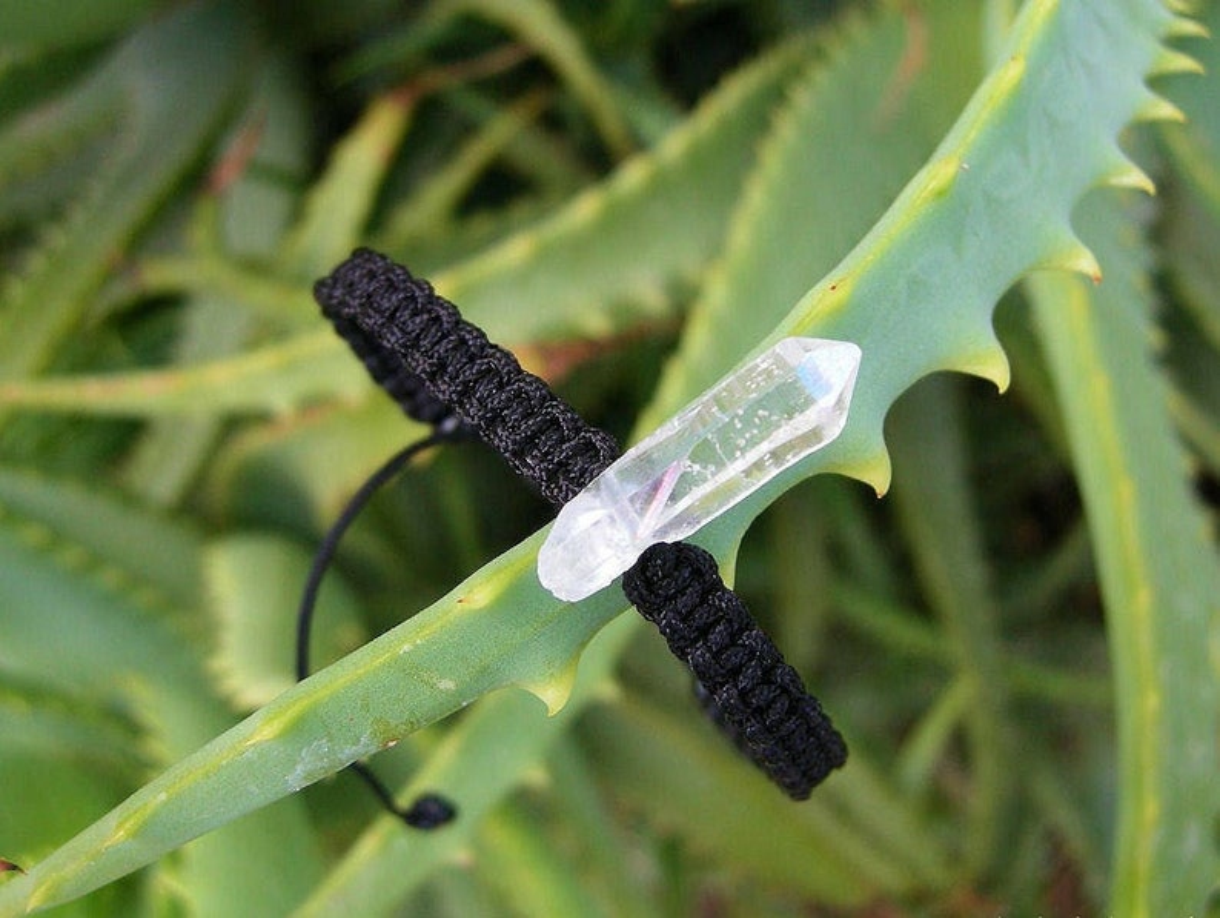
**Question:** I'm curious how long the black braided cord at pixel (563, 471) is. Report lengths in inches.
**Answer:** About 2.5 in

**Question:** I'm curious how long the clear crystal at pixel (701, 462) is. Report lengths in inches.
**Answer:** About 1.3 in

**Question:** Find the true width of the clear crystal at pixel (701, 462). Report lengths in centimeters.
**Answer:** About 0.9 cm

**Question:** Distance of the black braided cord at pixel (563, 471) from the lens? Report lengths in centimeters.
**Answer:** About 16.5 cm

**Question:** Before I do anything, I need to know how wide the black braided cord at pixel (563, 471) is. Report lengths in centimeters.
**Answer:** About 0.8 cm

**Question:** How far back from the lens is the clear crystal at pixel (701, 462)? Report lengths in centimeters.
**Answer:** About 16.2 cm

